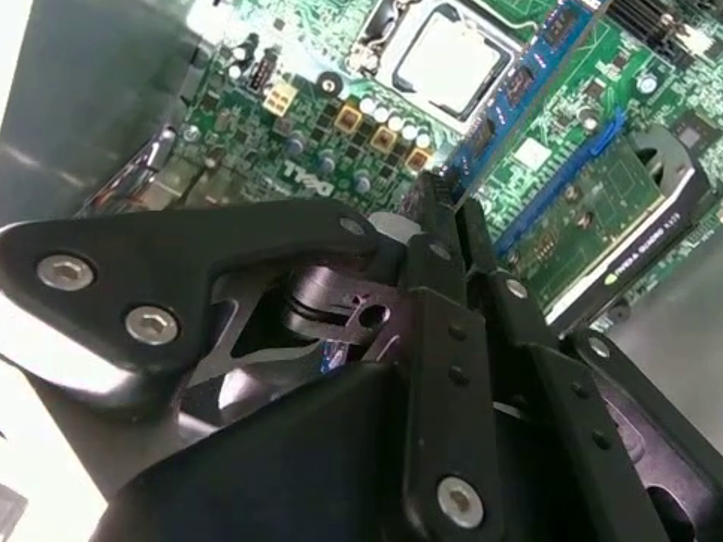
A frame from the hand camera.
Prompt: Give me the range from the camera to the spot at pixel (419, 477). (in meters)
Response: It's 0.066m away.

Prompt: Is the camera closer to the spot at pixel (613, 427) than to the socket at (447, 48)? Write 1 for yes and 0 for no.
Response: 1

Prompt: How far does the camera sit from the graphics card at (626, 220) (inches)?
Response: It's roughly 8.2in from the lens.

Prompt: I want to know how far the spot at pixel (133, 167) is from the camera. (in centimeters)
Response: Somewhere near 27.3cm.

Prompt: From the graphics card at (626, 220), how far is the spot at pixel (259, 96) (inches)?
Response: Somewhere around 6.5in.

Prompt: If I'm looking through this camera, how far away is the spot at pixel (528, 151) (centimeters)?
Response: I'd estimate 26.8cm.

